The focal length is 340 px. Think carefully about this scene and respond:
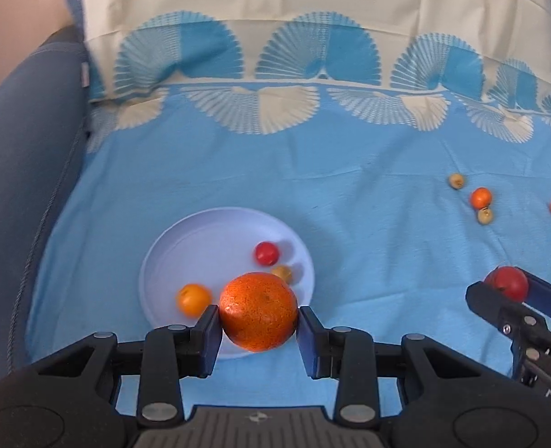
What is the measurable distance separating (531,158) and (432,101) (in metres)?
0.259

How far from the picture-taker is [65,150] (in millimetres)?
454

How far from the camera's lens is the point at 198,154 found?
1.670 ft

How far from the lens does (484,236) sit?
437 millimetres

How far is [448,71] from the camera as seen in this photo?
64.8 centimetres

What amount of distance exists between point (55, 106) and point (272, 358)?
0.492 meters

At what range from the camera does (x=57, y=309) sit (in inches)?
13.16

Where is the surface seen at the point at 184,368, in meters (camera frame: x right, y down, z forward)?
(-0.028, 0.045, 0.095)

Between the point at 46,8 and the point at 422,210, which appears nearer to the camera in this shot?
the point at 422,210

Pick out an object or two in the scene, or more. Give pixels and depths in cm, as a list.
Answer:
- red tomato (267, 252): 38.1 cm
- large orange (259, 318): 12.8 cm
- pale plate (162, 260): 37.8 cm
- blue cloth (361, 210): 45.8 cm
- small orange fruit (193, 299): 32.8 cm

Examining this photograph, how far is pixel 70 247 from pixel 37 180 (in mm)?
106

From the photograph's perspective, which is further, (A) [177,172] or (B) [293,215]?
(A) [177,172]

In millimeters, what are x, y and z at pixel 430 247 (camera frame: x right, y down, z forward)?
(210, 31, 423)

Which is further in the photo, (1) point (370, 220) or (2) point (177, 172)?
(2) point (177, 172)

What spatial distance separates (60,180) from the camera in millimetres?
432

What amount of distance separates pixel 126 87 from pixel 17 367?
1.676 ft

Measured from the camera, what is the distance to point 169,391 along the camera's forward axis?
0.066m

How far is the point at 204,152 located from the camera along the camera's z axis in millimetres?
513
